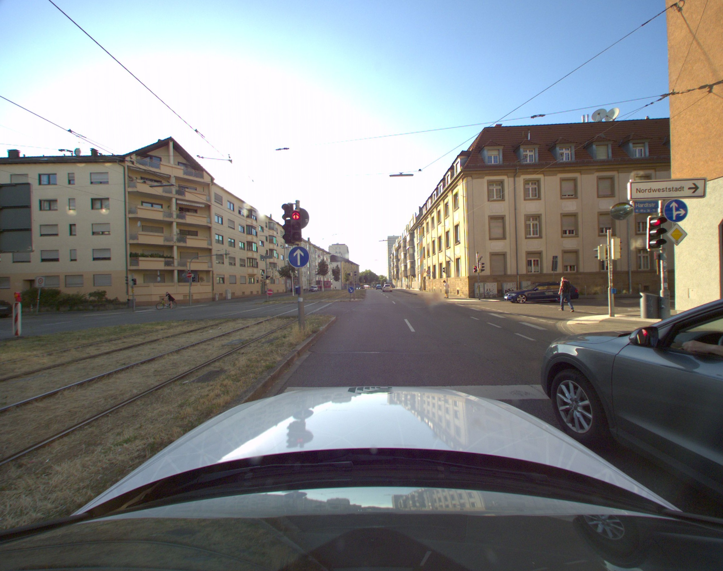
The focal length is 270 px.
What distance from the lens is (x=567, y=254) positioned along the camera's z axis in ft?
81.9

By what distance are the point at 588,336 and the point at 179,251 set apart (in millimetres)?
40022

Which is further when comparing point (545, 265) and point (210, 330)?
point (545, 265)

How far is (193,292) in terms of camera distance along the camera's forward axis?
32405 mm

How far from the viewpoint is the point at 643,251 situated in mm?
24786

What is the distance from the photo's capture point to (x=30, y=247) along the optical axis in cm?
718

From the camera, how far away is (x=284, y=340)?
6797mm

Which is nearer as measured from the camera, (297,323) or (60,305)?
(297,323)

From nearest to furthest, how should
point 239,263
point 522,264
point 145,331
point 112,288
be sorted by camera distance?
point 145,331, point 522,264, point 112,288, point 239,263

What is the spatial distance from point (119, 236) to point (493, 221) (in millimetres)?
39120

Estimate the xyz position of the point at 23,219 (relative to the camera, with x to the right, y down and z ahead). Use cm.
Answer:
(-915, -168, 720)

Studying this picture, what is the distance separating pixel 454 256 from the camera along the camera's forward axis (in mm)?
28891

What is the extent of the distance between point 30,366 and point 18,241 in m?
4.32

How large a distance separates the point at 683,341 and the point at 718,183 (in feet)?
30.7

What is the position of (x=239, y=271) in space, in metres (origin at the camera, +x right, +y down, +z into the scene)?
(-20.18, -1.86, 43.04)

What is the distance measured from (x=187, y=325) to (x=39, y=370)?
230 inches

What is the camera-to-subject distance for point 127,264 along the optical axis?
28752 millimetres

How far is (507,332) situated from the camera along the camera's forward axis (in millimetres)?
8240

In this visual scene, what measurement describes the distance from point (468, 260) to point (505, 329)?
17.5m

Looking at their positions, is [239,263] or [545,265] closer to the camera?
[545,265]

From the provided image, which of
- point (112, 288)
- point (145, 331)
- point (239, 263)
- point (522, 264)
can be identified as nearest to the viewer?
point (145, 331)

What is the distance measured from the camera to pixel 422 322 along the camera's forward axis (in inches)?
413

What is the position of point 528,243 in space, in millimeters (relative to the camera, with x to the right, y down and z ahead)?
(14867, -3690, 24829)
